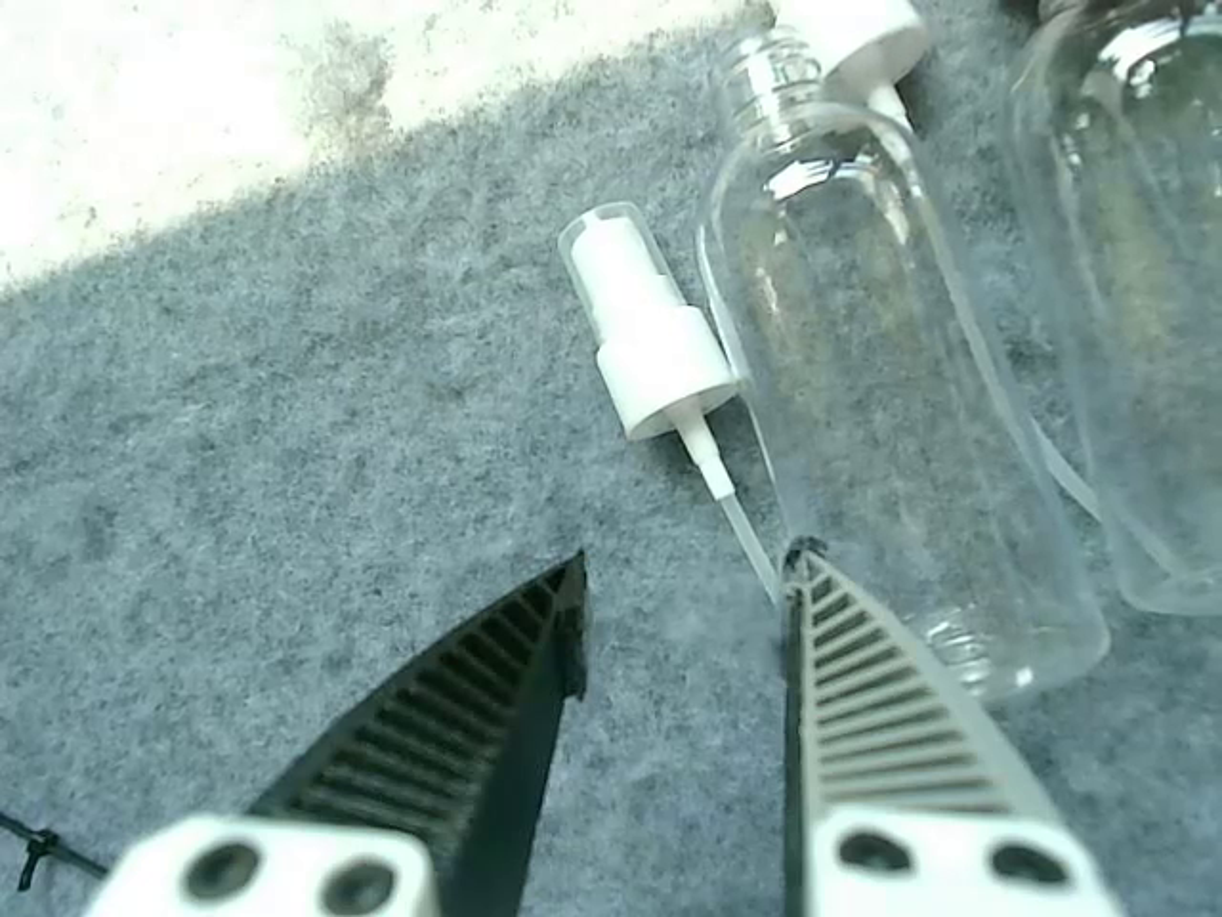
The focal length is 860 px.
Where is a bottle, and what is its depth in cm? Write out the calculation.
Pixel: (892, 421)
Endpoints: (748, 41), (989, 699)
Size in pixels = √((989 - 748)² + (699 - 41)²) = 701 px
Physical size ≈ 12.3 cm
Depth = focal length × physical size / size in pixels = 860 × 12.3 / 701 = 15.1 cm
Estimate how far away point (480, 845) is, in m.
0.08
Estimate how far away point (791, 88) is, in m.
0.14
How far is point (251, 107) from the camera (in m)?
0.20
